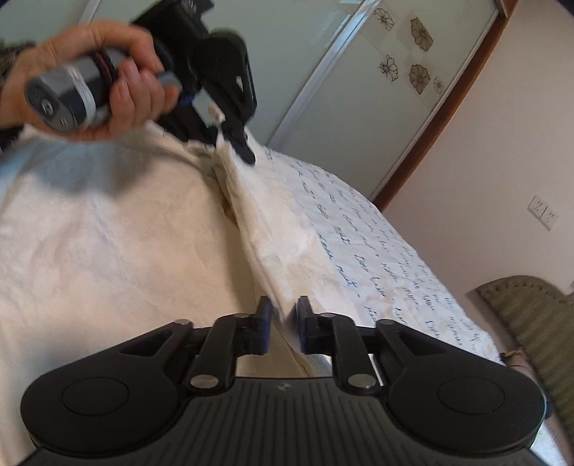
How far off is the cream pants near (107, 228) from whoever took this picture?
approx. 187 millimeters
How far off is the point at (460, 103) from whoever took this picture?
approx. 1233 millimeters
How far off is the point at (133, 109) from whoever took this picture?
approx. 157 millimeters
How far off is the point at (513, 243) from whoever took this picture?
approx. 977 millimeters
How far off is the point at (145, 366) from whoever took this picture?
approx. 57 millimeters
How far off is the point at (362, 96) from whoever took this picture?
approx. 1056 millimeters
